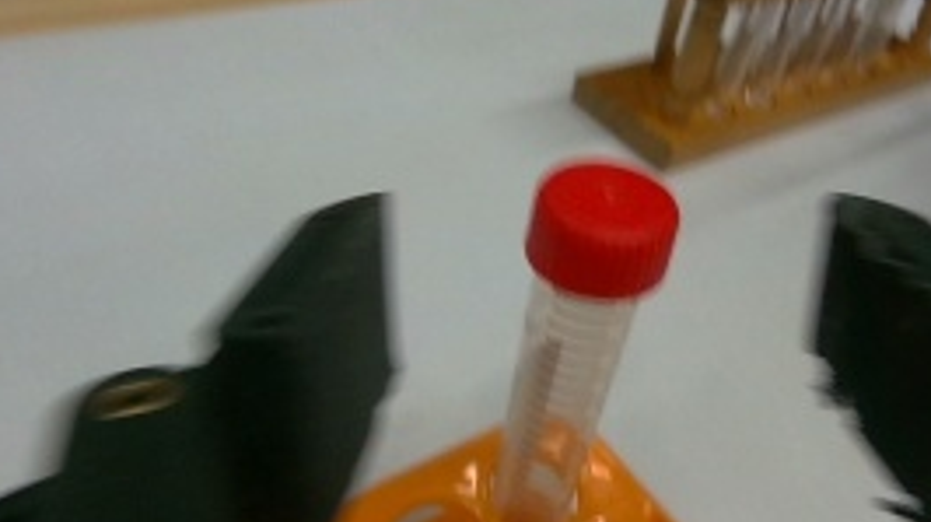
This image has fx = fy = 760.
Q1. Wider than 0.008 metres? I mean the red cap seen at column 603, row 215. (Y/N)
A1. Y

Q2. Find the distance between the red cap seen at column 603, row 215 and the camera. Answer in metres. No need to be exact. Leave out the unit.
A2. 0.10

